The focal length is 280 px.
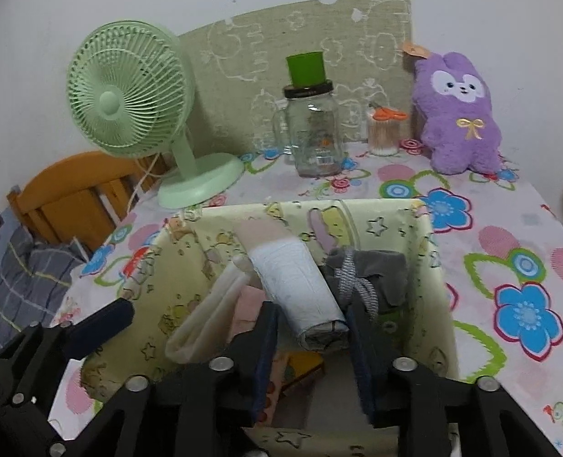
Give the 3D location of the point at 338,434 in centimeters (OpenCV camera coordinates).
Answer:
(1.8, 7.3, 7.8)

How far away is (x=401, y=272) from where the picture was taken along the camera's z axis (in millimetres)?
151

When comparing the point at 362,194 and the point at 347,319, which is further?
the point at 362,194

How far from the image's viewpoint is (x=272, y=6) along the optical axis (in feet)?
1.24

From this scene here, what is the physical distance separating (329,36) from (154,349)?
19.80 inches

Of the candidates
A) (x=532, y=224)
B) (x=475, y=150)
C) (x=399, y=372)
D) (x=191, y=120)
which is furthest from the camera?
(x=191, y=120)

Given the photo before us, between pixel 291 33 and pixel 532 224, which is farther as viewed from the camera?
pixel 291 33

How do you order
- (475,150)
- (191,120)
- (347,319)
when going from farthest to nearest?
1. (191,120)
2. (475,150)
3. (347,319)

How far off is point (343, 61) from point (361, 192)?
0.833 feet

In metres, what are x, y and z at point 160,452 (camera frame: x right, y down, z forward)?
(-0.034, 0.058, 0.051)

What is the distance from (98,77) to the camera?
10.77 inches

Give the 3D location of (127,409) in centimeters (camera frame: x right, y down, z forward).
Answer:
(-4.2, 4.6, 5.4)

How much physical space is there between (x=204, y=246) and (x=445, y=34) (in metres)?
0.51

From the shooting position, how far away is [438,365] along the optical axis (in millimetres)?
91

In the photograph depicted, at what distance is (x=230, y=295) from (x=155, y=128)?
282 mm

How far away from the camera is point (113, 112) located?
30.3 cm

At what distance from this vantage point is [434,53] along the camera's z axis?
1.179ft

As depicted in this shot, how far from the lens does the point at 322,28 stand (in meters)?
0.39

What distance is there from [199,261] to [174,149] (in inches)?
11.69

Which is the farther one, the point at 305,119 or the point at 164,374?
the point at 305,119

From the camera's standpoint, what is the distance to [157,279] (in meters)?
0.19

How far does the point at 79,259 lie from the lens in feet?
2.54

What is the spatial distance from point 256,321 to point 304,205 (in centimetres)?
10.6
